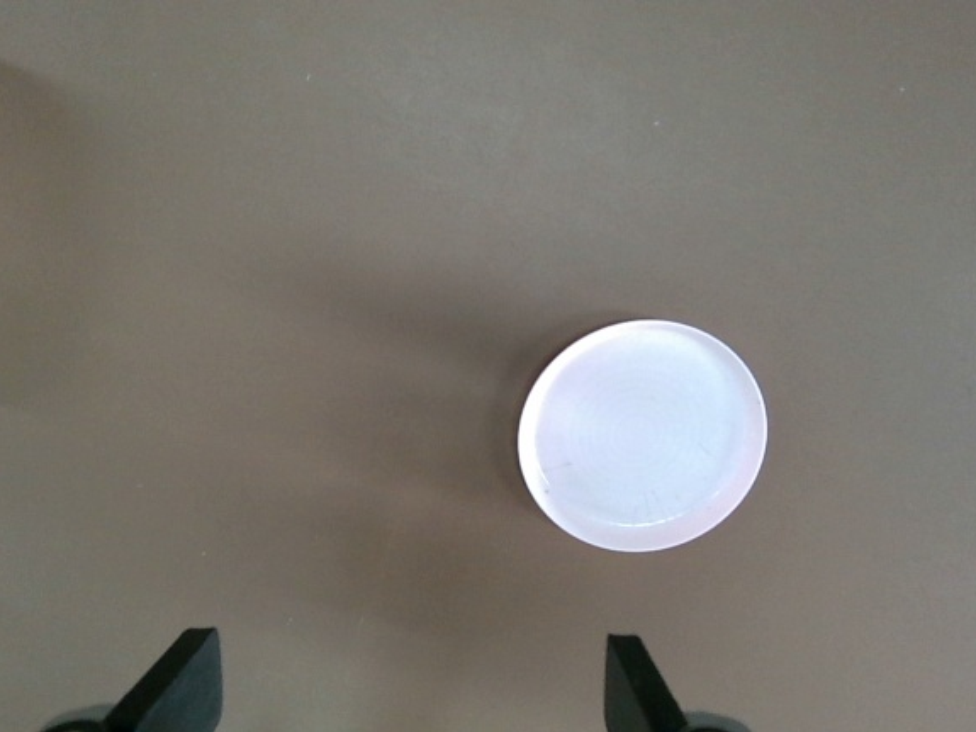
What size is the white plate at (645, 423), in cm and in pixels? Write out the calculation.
Actual size ≈ 18.7 cm
Edges: (518, 436), (766, 436)
Size in pixels = 766 − 518 = 248 px
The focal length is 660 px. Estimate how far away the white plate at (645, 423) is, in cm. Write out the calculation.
Distance from the camera = focal length × actual size ÷ size in pixels = 660 × 18.7 ÷ 248 = 49.8 cm
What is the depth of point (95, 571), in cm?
57.8
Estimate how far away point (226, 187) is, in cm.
47.8
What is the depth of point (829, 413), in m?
0.500
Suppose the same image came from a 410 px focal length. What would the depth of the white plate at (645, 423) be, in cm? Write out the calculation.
Distance from the camera = focal length × actual size ÷ size in pixels = 410 × 18.7 ÷ 248 = 30.9 cm
